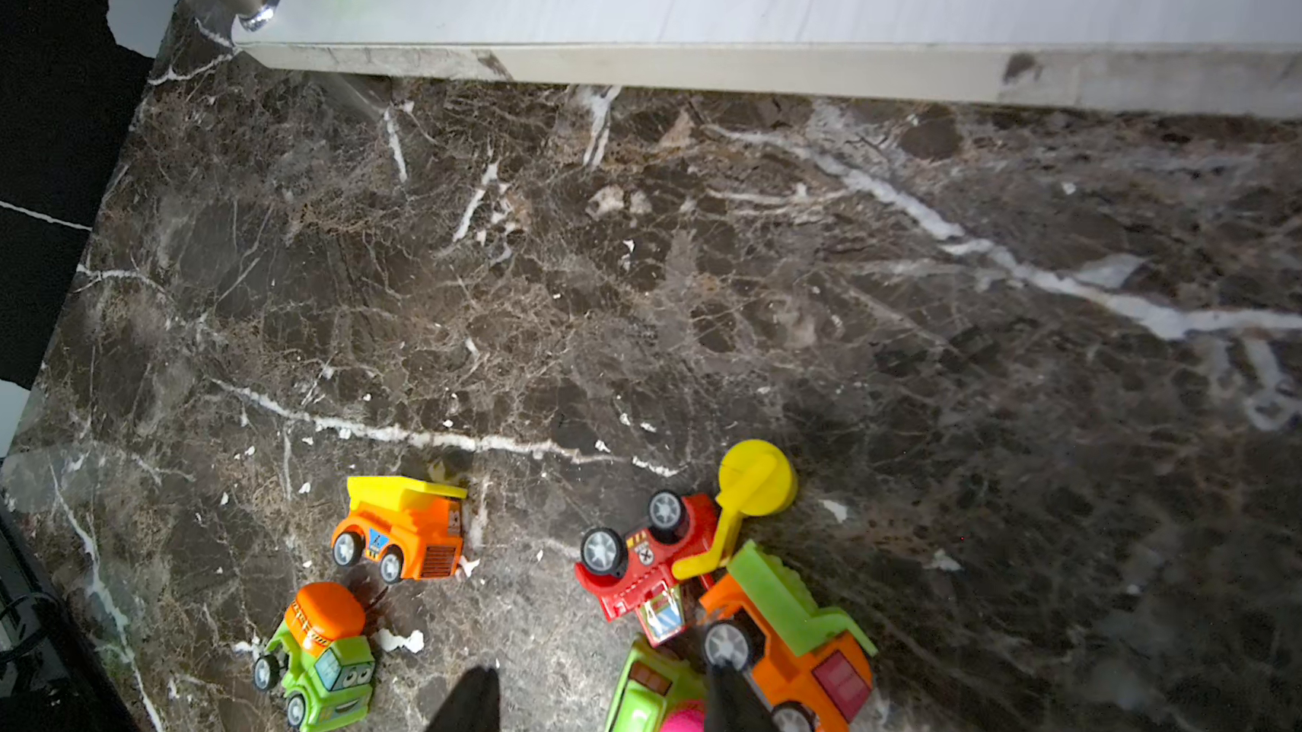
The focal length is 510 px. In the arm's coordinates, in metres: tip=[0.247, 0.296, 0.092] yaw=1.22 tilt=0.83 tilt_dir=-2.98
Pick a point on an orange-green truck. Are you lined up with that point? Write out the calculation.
Orange-green truck: pixel (795, 637)
Where the gripper would land if it went straight down: (697, 628)
Offset right in the picture ≈ 0.028 m
Offset up in the picture ≈ 0.002 m
Picture right, in the arm's axes = (cos(yaw), sin(yaw)) = (cos(1.22), sin(1.22)) = (0.344, 0.939)
Picture up, in the arm's axes = (-sin(yaw), cos(yaw)) = (-0.939, 0.344)
Move = offset right × picture right + offset up × picture up = 0.028 × (0.344, 0.939) + 0.002 × (-0.939, 0.344) = (0.008, 0.027) m
Goal = tip + move = (0.247, 0.296) + (0.008, 0.027) = (0.255, 0.323) m
Distance to move = √(0.008² + 0.027²) = 0.028 m
Lined up (within 0.02 m)? 0.028 ≥ 0.02, so no
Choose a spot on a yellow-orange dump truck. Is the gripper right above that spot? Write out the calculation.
Yellow-orange dump truck: pixel (403, 530)
Where the gripper would land if it went straight down: (697, 628)
Offset right in the picture ≈ -0.109 m
Offset up in the picture ≈ 0.025 m
Picture right, in the arm's axes = (cos(yaw), sin(yaw)) = (cos(1.22), sin(1.22)) = (0.344, 0.939)
Picture up, in the arm's axes = (-sin(yaw), cos(yaw)) = (-0.939, 0.344)
Move = offset right × picture right + offset up × picture up = -0.109 × (0.344, 0.939) + 0.025 × (-0.939, 0.344) = (-0.061, -0.094) m
Goal = tip + move = (0.247, 0.296) + (-0.061, -0.094) = (0.186, 0.202) m
Distance to move = √((-0.061)² + (-0.094)²) = 0.112 m
Lined up (within 0.02 m)? 0.112 ≥ 0.02, so no
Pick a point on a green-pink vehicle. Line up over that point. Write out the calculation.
Green-pink vehicle: pixel (648, 714)
Where the gripper would land if it went straight down: (697, 628)
Offset right in the picture ≈ -0.011 m
Offset up in the picture ≈ -0.019 m
Picture right, in the arm's axes = (cos(yaw), sin(yaw)) = (cos(1.22), sin(1.22)) = (0.344, 0.939)
Picture up, in the arm's axes = (-sin(yaw), cos(yaw)) = (-0.939, 0.344)
Move = offset right × picture right + offset up × picture up = -0.011 × (0.344, 0.939) + (-0.019) × (-0.939, 0.344) = (0.014, -0.017) m
Goal = tip + move = (0.247, 0.296) + (0.014, -0.017) = (0.261, 0.279) m
Distance to move = √(0.014² + (-0.017)²) = 0.022 m
Lined up before the move (within 0.02 m)? 0.022 ≥ 0.02, so no
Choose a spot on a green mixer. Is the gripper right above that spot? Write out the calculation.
Green mixer: pixel (325, 663)
Where the gripper would land if it went straight down: (697, 628)
Offset right in the picture ≈ -0.150 m
Offset up in the picture ≈ -0.024 m
Picture right, in the arm's axes = (cos(yaw), sin(yaw)) = (cos(1.22), sin(1.22)) = (0.344, 0.939)
Picture up, in the arm's axes = (-sin(yaw), cos(yaw)) = (-0.939, 0.344)
Move = offset right × picture right + offset up × picture up = -0.150 × (0.344, 0.939) + (-0.024) × (-0.939, 0.344) = (-0.029, -0.149) m
Goal = tip + move = (0.247, 0.296) + (-0.029, -0.149) = (0.218, 0.147) m
Distance to move = √((-0.029)² + (-0.149)²) = 0.152 m
Lined up (within 0.02 m)? 0.152 ≥ 0.02, so no
